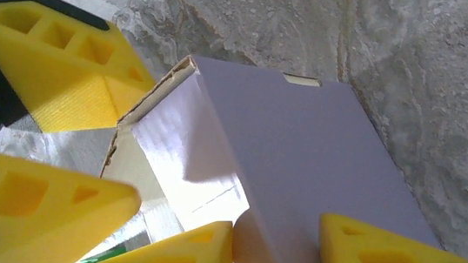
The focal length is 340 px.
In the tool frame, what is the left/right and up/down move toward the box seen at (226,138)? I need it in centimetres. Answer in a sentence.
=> The sideways and vertical offset from the gripper's axis to the box seen at (226,138) is 1.4 centimetres left and 2.4 centimetres up.
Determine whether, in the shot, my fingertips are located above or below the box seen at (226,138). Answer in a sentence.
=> The fingertips appear below the box seen at (226,138) in the shot.
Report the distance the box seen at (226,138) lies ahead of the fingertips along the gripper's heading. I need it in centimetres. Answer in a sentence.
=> The gripper's remaining advance to be level with the box seen at (226,138) is 0.9 centimetres.
